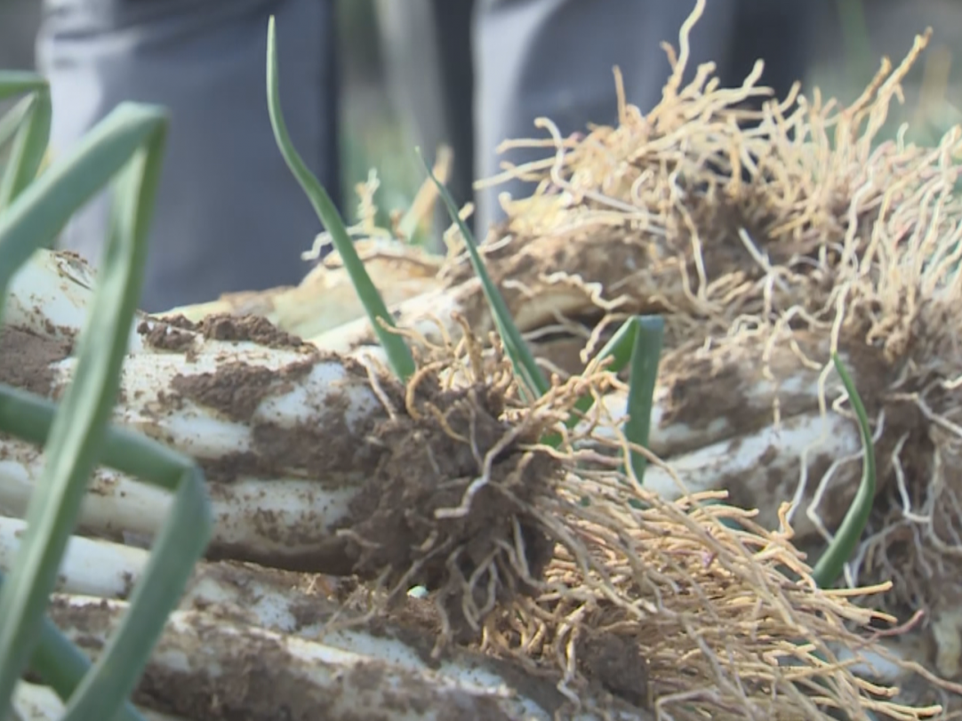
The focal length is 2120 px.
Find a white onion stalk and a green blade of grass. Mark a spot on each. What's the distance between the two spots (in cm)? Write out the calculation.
White onion stalk: at (241, 602), depth: about 60.6 cm
Green blade of grass: at (334, 225), depth: about 66.5 cm
Offset across the image: about 11.4 cm
Depth offset = 66.5 - 60.6 = 5.9 cm
Straight-line distance = sqrt(offset across the image^2 + depth offset^2) = sqrt(11.4^2 + 5.9^2) = 12.8 cm
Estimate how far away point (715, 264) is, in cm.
88.7
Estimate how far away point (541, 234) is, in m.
0.901
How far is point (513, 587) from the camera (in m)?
0.616
